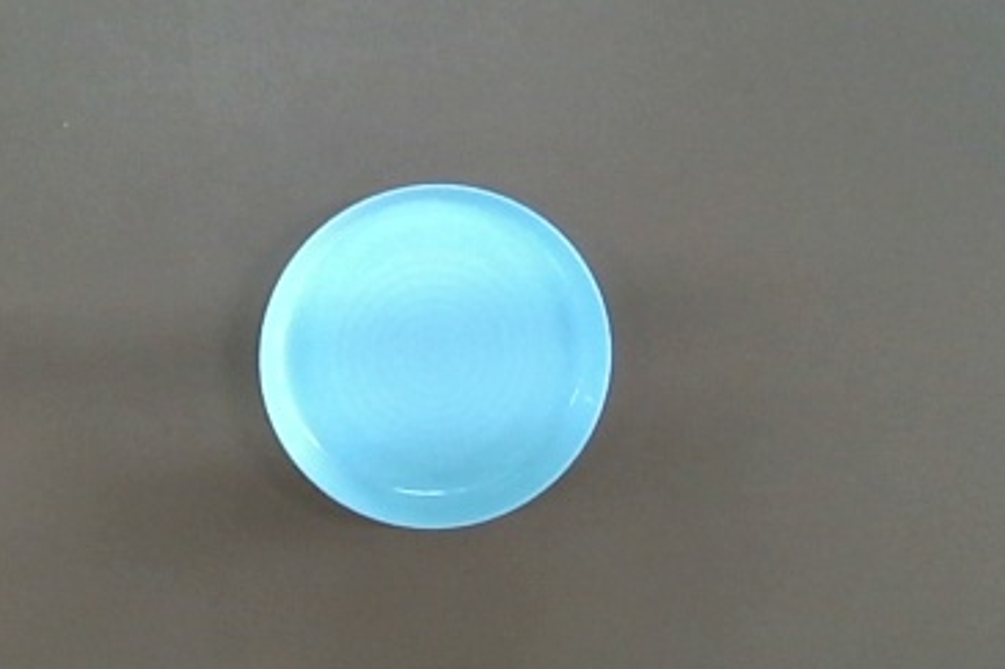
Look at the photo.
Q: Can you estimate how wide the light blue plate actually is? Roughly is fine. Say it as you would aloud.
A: eighteen centimetres
